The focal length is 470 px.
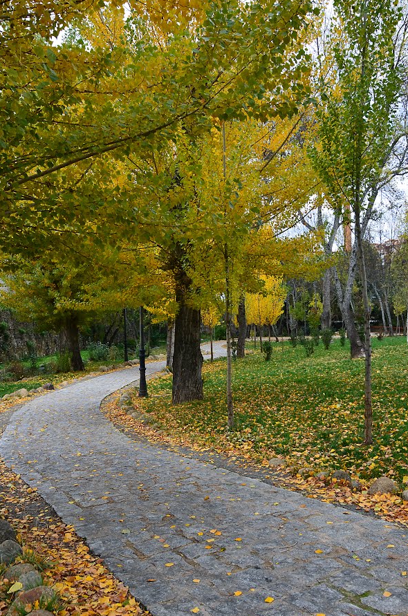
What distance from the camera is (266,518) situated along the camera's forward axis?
443 centimetres

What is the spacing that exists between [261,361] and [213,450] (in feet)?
35.8

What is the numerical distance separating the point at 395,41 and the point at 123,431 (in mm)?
12209

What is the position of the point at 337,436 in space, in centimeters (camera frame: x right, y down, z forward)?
(197, 191, 689)

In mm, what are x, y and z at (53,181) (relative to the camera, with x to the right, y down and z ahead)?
(-1291, -1084, 4083)

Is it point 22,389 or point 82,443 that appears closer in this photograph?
point 82,443

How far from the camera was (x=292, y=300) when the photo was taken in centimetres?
4711

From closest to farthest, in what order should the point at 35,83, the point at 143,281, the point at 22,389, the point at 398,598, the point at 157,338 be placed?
the point at 398,598, the point at 35,83, the point at 143,281, the point at 22,389, the point at 157,338

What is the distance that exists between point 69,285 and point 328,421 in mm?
13057

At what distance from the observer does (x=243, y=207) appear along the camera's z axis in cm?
737

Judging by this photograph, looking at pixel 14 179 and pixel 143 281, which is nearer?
pixel 14 179

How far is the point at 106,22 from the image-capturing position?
862cm

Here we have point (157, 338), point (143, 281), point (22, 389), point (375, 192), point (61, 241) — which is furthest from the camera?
point (157, 338)

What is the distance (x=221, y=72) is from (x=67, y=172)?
1.68 meters

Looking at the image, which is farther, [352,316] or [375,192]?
[352,316]

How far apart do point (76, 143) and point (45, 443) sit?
241 inches

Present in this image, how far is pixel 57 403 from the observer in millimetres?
12651

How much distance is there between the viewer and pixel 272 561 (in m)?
3.55

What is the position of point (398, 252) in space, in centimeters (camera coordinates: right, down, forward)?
(1347, -381, 3260)

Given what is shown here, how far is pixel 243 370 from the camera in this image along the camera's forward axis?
15880mm

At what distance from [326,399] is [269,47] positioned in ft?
23.5

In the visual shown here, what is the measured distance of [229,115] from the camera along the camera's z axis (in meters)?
3.56

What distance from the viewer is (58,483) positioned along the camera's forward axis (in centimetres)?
583
